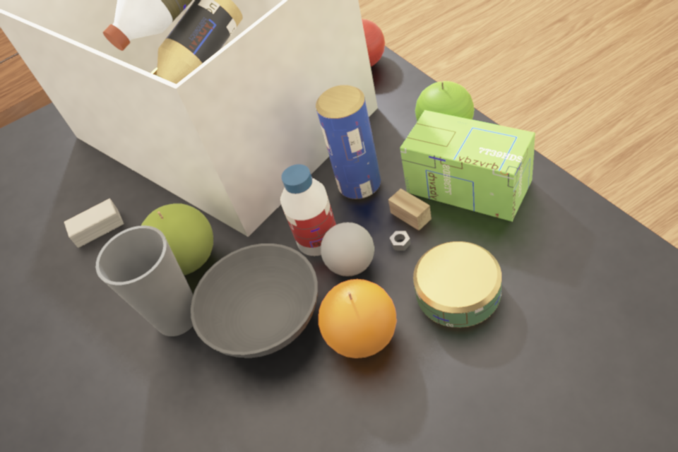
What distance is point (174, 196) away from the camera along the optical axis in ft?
2.596

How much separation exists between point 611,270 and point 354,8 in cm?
40.5

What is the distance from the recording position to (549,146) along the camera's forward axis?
1.933 m

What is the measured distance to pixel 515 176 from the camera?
2.019ft

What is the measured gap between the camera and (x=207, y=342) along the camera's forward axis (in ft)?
1.914

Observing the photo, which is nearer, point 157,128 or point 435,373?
point 435,373

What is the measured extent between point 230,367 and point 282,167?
242 millimetres

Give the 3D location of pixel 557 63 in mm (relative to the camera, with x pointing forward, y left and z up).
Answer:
(2185, -789, 587)

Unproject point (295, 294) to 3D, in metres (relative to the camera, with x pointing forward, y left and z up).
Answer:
(0.645, 0.046, -0.073)

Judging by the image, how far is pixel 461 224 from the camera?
671 millimetres

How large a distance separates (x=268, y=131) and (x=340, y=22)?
0.501ft

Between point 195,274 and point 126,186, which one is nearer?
point 195,274

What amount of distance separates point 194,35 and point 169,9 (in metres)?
0.042

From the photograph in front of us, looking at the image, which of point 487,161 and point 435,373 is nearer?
point 435,373

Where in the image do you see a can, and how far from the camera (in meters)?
(458,284), 0.582 meters

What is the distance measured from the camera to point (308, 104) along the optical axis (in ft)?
2.336

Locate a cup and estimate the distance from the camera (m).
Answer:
(153, 288), 0.576 m

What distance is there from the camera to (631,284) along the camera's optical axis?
0.586m

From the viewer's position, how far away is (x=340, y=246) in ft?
2.023
